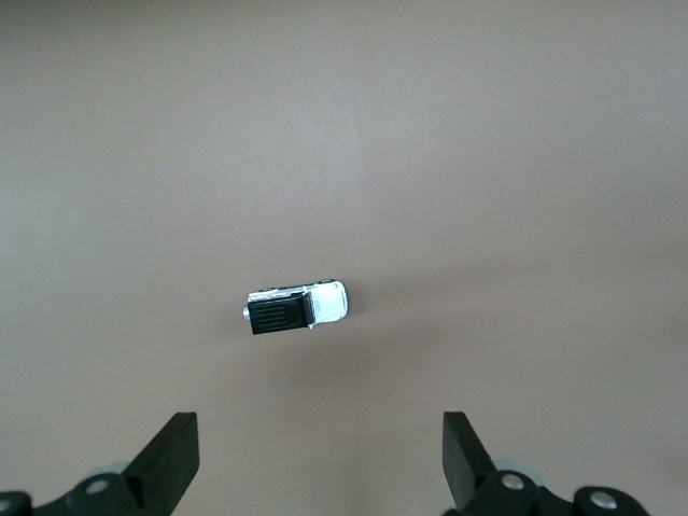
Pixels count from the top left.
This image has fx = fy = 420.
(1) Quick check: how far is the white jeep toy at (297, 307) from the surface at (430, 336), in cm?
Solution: 18.8
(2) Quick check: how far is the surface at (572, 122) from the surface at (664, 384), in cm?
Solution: 38.6
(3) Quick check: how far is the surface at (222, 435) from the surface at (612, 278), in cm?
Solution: 58.2
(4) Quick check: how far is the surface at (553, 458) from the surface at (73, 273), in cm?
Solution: 71.9
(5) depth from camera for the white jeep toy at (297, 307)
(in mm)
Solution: 519
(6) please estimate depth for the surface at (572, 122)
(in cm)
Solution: 53.0
